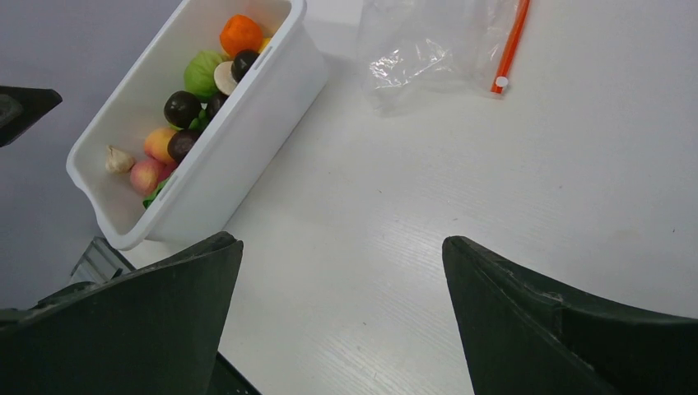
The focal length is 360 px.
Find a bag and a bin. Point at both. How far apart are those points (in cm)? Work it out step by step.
Bag: pixel (429, 45), depth: about 53.5 cm
Bin: pixel (248, 108), depth: about 48.4 cm
Offset in the image plane: about 28.1 cm
Depth offset = 53.5 - 48.4 = 5.1 cm
Total distance = sqrt(offset in the image plane^2 + depth offset^2) = sqrt(28.1^2 + 5.1^2) = 28.6 cm
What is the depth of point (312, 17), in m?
0.69
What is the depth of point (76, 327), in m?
0.06
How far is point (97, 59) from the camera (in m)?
0.66
